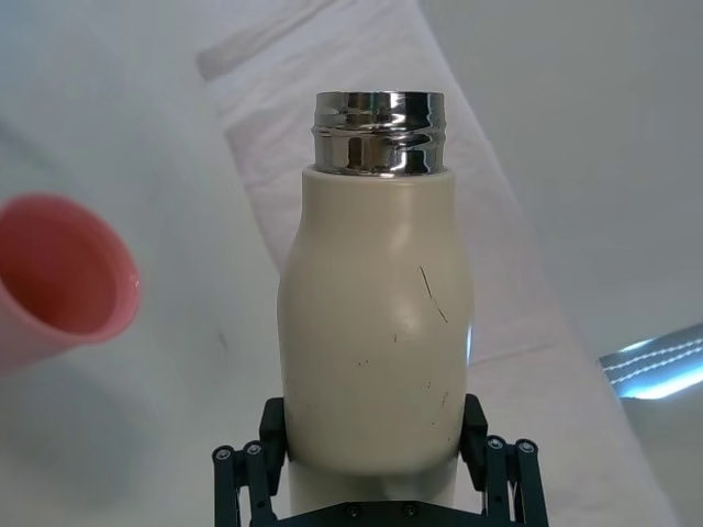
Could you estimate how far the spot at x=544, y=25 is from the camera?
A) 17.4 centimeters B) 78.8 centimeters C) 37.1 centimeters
B)
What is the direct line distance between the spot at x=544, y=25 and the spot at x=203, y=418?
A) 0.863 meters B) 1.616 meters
A)
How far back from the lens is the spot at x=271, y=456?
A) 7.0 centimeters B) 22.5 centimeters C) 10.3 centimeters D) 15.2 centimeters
D)
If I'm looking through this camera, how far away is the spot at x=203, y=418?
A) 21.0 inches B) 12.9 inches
B)
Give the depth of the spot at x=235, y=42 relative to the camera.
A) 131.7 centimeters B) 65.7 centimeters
B)
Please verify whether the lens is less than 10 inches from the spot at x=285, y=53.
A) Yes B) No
B)
